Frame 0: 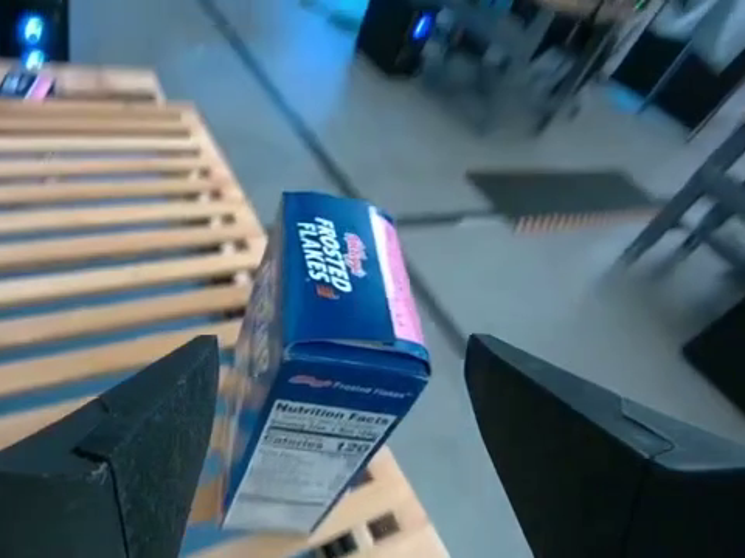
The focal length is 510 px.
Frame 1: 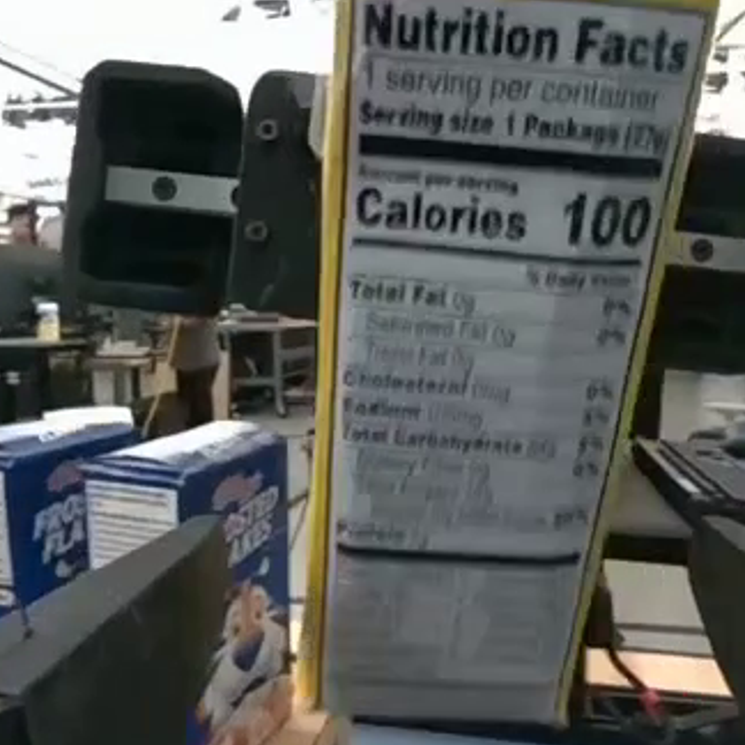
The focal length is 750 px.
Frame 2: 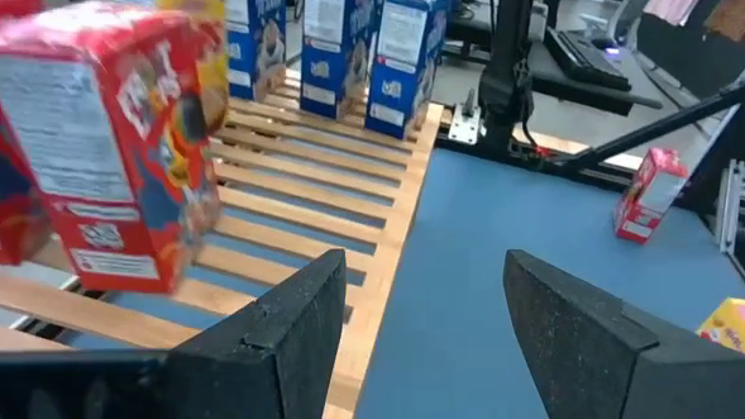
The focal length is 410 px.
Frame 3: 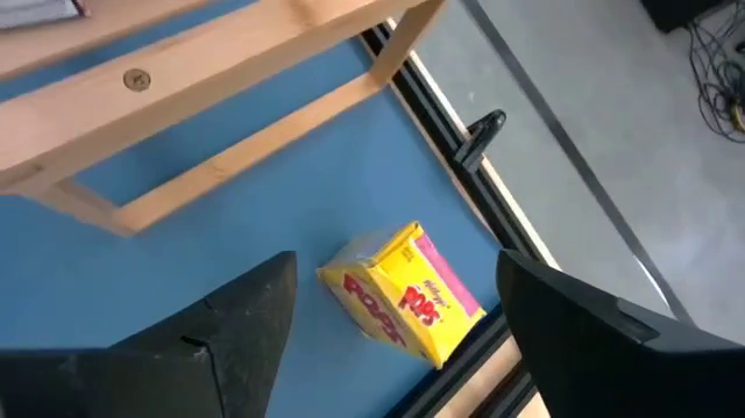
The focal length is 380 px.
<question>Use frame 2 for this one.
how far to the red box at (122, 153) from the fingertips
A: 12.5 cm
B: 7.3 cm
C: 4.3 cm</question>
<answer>A</answer>
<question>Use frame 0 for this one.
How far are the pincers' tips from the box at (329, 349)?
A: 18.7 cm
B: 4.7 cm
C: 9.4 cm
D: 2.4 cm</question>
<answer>D</answer>
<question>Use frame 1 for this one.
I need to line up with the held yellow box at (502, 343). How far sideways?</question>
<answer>right 0.3 cm</answer>
